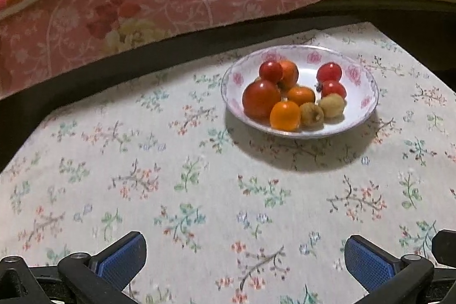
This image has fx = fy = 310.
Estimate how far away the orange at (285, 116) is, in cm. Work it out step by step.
Actual size: about 3.0 cm
Edges: (269, 116), (300, 116)
Apparent size = 300 - 269 = 31 px
Depth = focal length * actual size / apparent size = 310 * 3.0 / 31 = 30.0 cm
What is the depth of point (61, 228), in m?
0.262
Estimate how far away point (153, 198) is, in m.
0.285
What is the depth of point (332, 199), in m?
0.272
